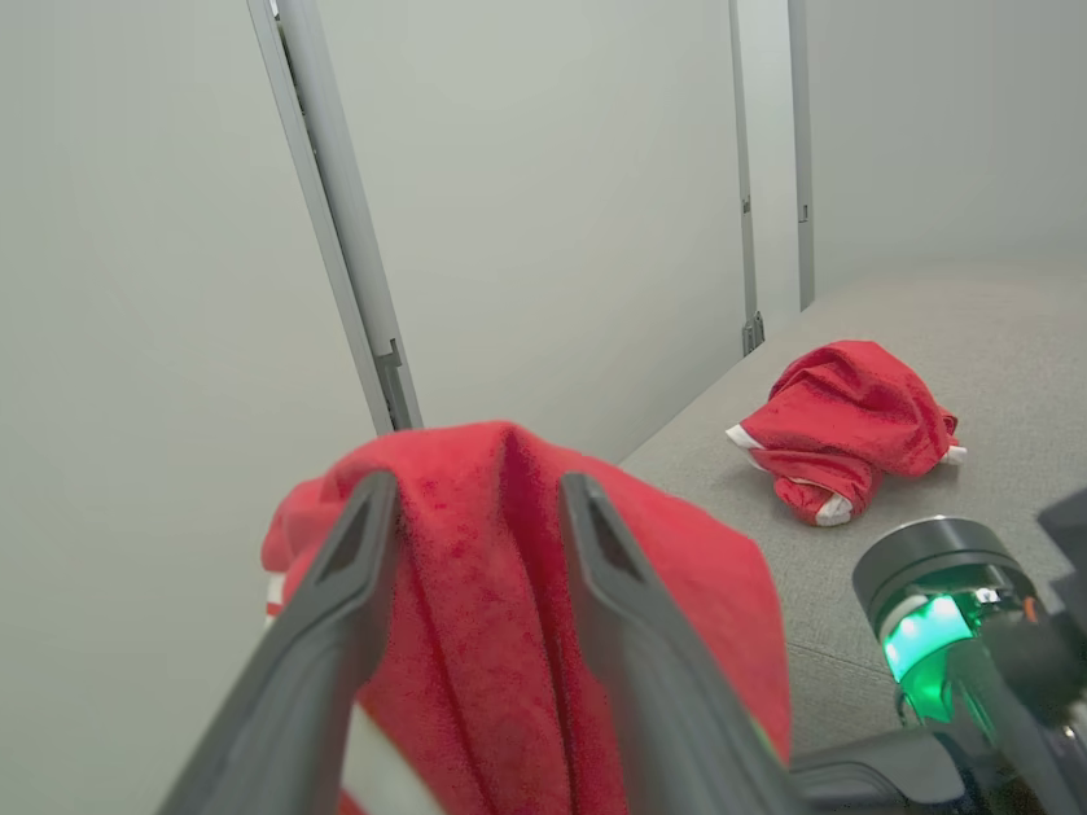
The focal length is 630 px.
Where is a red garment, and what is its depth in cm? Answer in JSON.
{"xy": [853, 425], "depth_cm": 46.3}
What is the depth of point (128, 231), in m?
0.525
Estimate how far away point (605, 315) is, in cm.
107.8
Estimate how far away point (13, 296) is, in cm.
46.8
